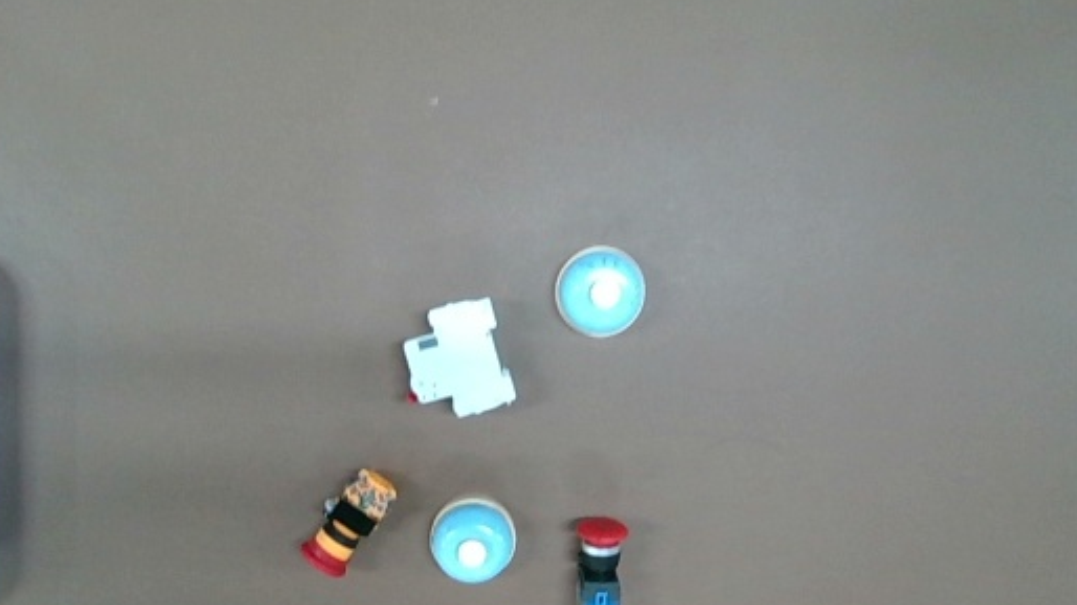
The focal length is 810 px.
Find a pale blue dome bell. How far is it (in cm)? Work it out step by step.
Location: (600, 285)
Edge pixels: (600, 245), (600, 335)
Size in the image = 335 - 245 = 90 px
True size ≈ 6.3 cm
Depth = focal length · true size / size in the image = 810 · 6.3 / 90 = 56.7 cm
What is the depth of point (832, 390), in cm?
61.3
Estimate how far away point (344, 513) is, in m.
0.58
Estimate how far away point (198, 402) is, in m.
0.59
